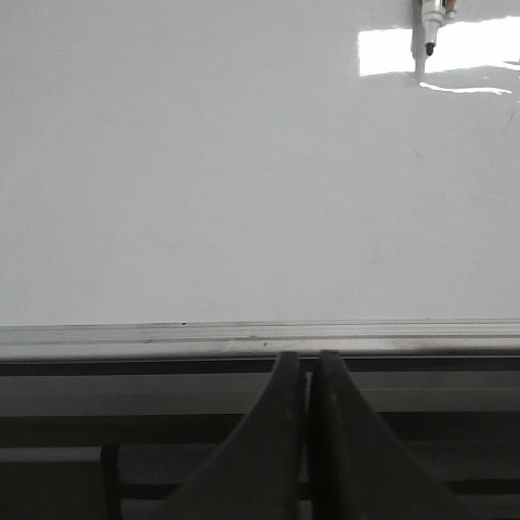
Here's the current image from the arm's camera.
**Question:** Forward gap along the gripper's pointing direction between gripper tips and the grey edge rail at pixel 308,338? (in centimetres)
**Answer:** 17.1 cm

**Question:** Does the marker at pixel 428,27 lie closer than 16 cm to the tips of the claw? True or false?
**Answer:** false

**Question:** What's the horizontal offset of the grey edge rail at pixel 308,338 from the tool tip in this view? (in centimetres)
**Answer:** right: 0.3 cm

